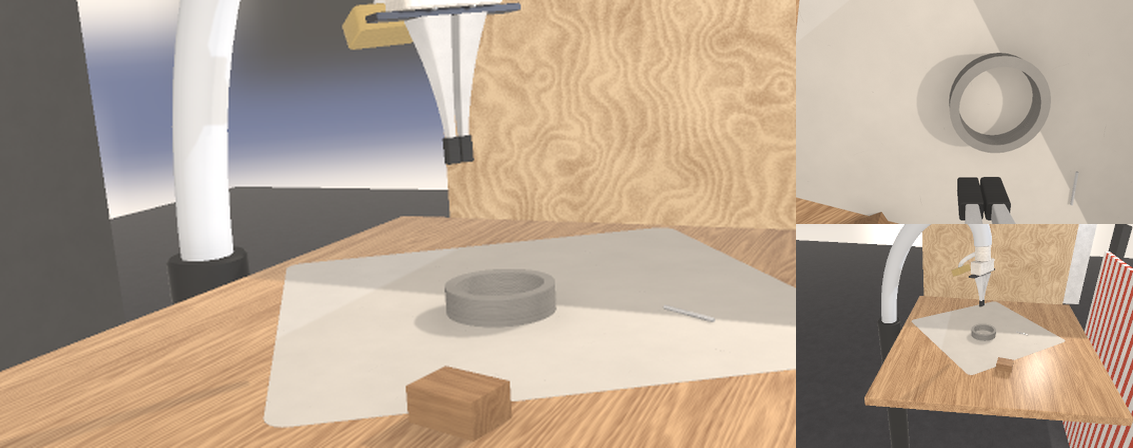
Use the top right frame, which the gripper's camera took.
closest to end effector among the roll of tape seen at (1021, 130) and the driver bit seen at (1074, 187)	The roll of tape
